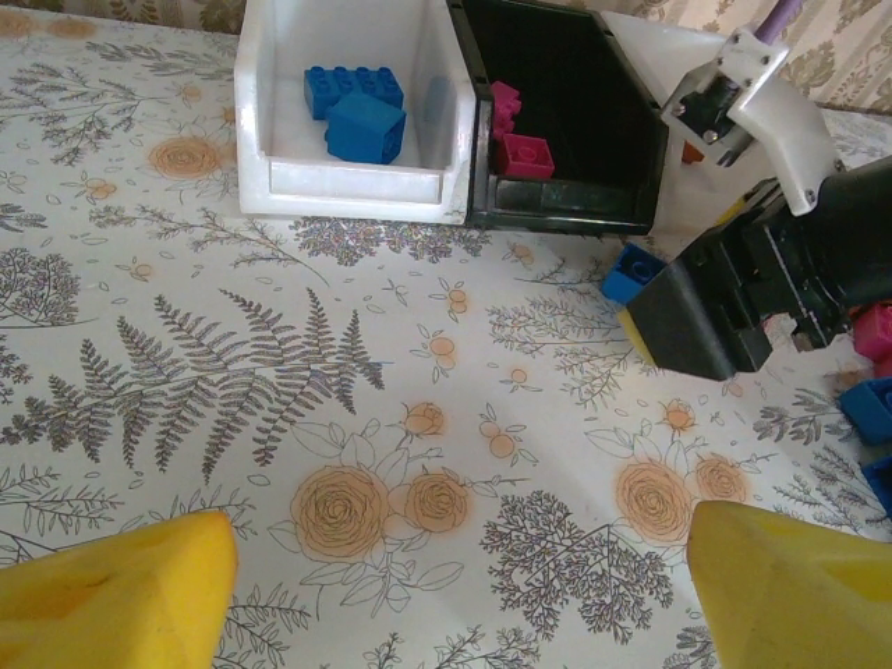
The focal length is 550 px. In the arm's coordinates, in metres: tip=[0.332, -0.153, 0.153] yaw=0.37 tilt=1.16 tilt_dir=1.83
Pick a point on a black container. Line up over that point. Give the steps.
Black container: pixel (558, 209)
Going straight down, the gripper lands at: (375, 662)
Gap right in the picture ≈ 0.086 m
Gap up in the picture ≈ 0.230 m
Picture right, in the arm's axes = (cos(yaw), sin(yaw)) = (cos(0.37), sin(0.37)) = (0.932, 0.362)
Picture up, in the arm's axes = (-sin(yaw), cos(yaw)) = (-0.362, 0.932)
Move = gap right × picture right + gap up × picture up = 0.086 × (0.932, 0.362) + 0.230 × (-0.362, 0.932) = (-0.003, 0.245) m
Goal = tip + move = (0.332, -0.153) + (-0.003, 0.245) = (0.329, 0.092) m
Length of the move = √((-0.003)² + 0.245²) = 0.245 m
Lined up before the move (within 0.02 m)? 0.245 ≥ 0.02, so no
